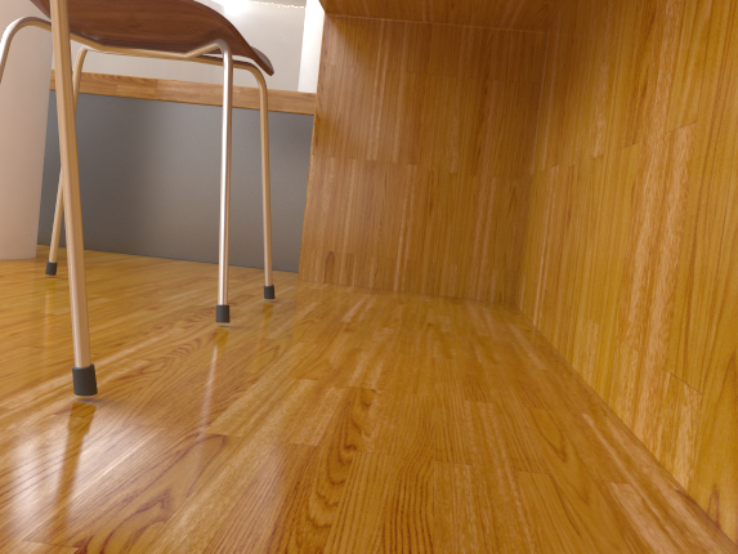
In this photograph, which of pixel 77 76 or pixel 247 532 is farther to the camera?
pixel 77 76

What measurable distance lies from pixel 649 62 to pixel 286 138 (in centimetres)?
160

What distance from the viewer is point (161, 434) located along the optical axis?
29.8 inches

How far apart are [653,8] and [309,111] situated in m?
1.56

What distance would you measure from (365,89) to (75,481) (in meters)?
1.81

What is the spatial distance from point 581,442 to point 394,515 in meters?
0.31

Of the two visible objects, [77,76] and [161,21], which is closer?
[161,21]

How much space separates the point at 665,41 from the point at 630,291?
0.73ft

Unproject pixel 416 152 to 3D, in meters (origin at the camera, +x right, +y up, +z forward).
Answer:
(0.10, 0.25, 2.35)

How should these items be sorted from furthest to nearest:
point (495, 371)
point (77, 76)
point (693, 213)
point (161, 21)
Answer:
point (77, 76), point (161, 21), point (495, 371), point (693, 213)

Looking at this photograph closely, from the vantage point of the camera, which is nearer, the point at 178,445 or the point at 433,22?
the point at 178,445

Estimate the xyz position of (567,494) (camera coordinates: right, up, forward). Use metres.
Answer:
(0.12, -0.14, 0.72)

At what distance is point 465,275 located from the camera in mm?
2359

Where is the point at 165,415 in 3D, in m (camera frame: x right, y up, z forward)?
(-0.15, -0.10, 0.82)

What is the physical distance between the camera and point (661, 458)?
0.85m

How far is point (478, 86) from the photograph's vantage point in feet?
7.66

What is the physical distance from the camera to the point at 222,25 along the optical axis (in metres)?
1.45

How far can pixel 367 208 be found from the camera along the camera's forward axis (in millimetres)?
2361

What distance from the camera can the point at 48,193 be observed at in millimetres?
2652

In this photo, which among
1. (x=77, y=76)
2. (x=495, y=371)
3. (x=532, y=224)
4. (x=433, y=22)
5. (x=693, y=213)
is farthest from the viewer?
(x=433, y=22)

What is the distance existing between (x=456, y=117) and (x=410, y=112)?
0.09 meters

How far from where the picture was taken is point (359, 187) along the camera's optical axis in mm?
2360

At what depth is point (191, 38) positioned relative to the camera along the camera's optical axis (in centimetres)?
152
